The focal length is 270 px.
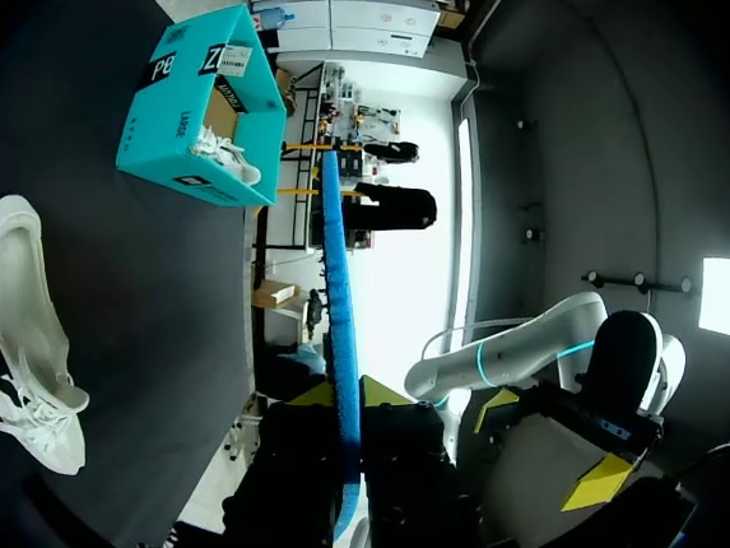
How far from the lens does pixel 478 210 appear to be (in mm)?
3036

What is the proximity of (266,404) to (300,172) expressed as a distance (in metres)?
3.136

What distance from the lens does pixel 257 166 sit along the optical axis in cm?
62.3

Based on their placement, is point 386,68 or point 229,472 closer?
point 229,472

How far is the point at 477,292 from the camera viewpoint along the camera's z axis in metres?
3.105

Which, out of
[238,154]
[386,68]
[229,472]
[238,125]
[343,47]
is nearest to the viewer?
[238,154]

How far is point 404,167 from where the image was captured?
3.265m

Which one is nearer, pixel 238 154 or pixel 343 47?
pixel 238 154

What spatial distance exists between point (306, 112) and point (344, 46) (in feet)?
3.555

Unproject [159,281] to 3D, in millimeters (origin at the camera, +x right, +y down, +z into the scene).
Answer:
(-372, 13, 386)

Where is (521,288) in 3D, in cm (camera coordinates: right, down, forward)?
(205.8, 19.0, 310.4)

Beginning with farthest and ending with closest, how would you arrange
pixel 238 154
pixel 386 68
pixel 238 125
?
pixel 386 68 > pixel 238 125 > pixel 238 154

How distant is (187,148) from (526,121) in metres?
3.931

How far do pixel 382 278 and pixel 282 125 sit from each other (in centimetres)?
275.6

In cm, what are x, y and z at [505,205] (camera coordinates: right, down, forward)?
(180.3, -86.9, 304.5)

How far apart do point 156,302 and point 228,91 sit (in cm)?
51.0

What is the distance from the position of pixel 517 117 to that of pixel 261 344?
184.61 inches

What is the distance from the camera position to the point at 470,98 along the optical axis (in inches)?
116.27

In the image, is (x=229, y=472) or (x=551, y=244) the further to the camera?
(x=551, y=244)

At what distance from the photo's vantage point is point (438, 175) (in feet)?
10.927

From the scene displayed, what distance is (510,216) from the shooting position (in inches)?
120.10

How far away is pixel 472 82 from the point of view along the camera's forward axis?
268.8 cm

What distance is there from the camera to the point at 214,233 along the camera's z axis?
0.611 metres
